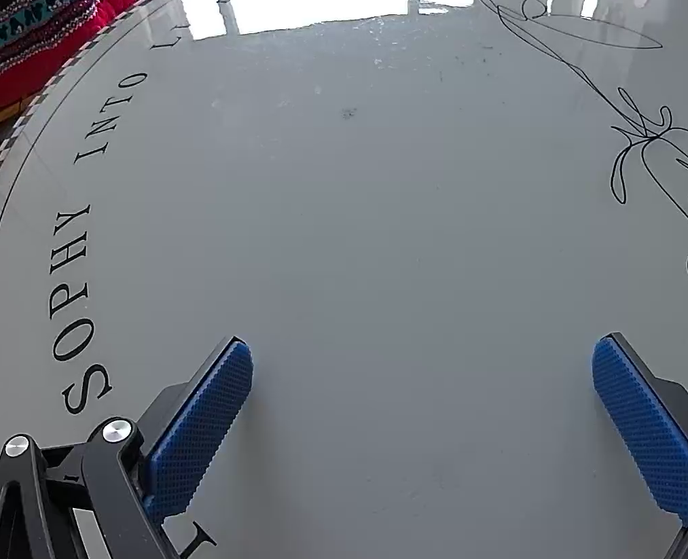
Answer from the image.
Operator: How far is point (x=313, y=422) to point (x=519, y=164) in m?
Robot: approx. 0.116 meters
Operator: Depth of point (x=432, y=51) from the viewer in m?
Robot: approx. 0.185 meters
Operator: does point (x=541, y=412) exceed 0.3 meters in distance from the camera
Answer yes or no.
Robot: no
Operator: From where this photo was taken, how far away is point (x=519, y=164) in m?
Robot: approx. 0.143 meters
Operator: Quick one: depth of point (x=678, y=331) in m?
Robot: approx. 0.101 meters
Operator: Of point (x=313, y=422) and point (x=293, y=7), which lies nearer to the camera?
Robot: point (x=313, y=422)
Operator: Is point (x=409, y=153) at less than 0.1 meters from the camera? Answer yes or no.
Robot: no
